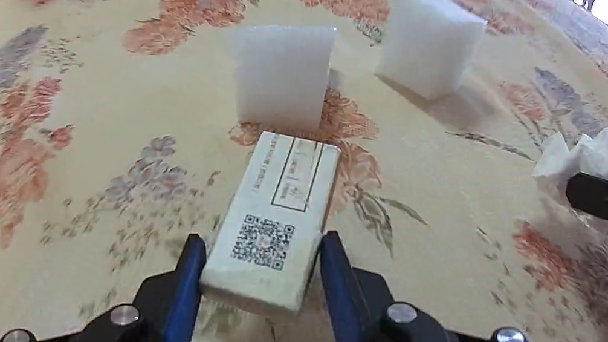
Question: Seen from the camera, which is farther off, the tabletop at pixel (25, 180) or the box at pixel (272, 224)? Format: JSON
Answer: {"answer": "tabletop"}

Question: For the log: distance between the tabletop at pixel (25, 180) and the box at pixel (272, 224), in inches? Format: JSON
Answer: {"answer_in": 6.2}

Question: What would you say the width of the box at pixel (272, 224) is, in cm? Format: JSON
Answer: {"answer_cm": 3.2}

